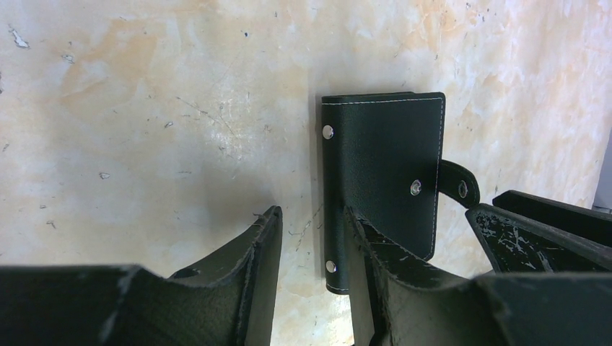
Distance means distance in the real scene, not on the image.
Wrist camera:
dist the spot at pixel (570,146) to the spot at pixel (278,37)	15 inches
distance from camera to the spot at pixel (216,83)	5 inches
camera range to the spot at pixel (104,162)	4 inches
the spot at pixel (107,208) depth from viewpoint	4 inches
camera depth of the spot at pixel (278,37)	5 inches
more remote of the spot at pixel (395,96) and the spot at pixel (570,146)	The spot at pixel (570,146)
the spot at pixel (268,326) range from camera	4 inches
